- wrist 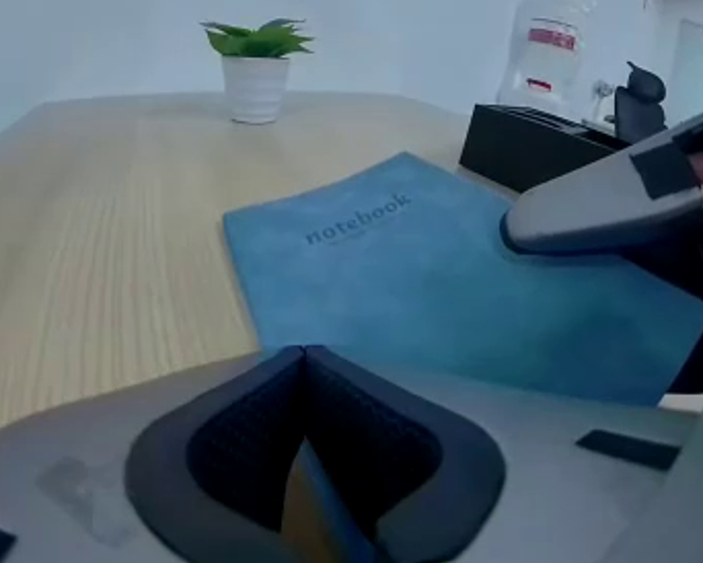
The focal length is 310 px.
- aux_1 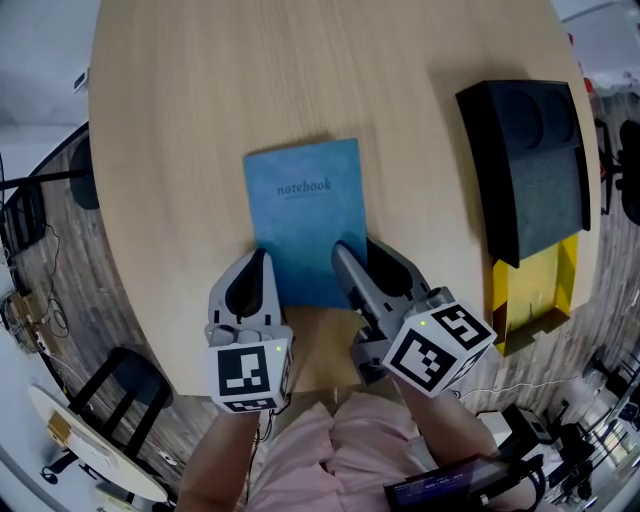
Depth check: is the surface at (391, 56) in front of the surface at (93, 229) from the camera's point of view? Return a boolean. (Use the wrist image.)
False

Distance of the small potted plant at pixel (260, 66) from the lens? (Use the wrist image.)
Approx. 32.6 centimeters

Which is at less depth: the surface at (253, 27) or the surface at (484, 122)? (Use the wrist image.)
The surface at (484, 122)

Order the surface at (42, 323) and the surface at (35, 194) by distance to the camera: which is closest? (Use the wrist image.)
The surface at (42, 323)

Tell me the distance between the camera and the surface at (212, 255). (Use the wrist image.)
Approx. 17.0 centimeters

